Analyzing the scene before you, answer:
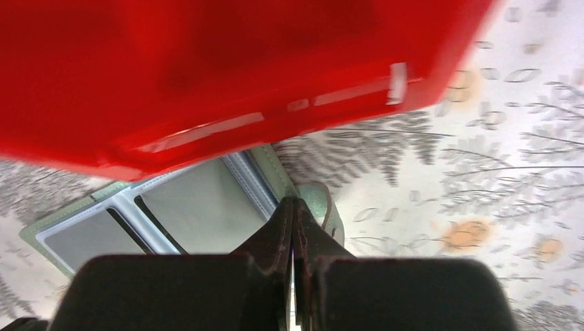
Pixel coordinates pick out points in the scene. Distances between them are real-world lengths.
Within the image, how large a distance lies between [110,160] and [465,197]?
0.506 ft

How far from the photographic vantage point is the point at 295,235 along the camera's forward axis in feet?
0.32

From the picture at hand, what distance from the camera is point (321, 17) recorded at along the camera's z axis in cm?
11.4

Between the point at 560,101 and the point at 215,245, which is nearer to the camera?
the point at 560,101

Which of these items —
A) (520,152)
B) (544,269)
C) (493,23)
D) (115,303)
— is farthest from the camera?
(544,269)

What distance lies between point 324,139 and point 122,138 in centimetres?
8.1

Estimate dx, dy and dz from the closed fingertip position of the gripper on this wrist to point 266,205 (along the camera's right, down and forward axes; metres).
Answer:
(-0.014, 0.000, 0.000)

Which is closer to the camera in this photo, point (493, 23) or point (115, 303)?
point (115, 303)

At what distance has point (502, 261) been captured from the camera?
164mm

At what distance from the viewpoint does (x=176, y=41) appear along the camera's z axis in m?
0.12

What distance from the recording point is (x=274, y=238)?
0.09 metres

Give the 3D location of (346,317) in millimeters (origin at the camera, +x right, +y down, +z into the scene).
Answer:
(5, 15, 30)

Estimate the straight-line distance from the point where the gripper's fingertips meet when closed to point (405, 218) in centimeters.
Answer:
5.9

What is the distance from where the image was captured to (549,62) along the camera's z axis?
11.7cm

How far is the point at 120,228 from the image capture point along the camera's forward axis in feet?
0.55

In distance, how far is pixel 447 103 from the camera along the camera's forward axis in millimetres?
127

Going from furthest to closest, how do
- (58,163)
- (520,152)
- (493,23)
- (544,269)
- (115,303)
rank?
(544,269), (520,152), (493,23), (58,163), (115,303)

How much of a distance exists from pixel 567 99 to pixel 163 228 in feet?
0.66

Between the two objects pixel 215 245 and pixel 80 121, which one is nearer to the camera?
pixel 80 121

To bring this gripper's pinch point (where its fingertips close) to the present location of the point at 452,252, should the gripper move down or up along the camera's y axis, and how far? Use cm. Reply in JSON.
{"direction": "down", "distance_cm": 2.7}

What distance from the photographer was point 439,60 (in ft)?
0.23

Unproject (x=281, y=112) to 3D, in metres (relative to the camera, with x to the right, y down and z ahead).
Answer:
(-0.004, -0.018, 0.094)

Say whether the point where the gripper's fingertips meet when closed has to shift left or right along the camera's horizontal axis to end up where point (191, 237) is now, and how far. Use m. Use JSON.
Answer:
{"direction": "left", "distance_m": 0.057}

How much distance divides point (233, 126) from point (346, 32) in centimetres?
5.9

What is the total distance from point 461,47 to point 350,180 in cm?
8.7

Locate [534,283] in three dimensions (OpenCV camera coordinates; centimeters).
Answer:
(13.8, 6.6, 16.9)

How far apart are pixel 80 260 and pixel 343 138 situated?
178 mm
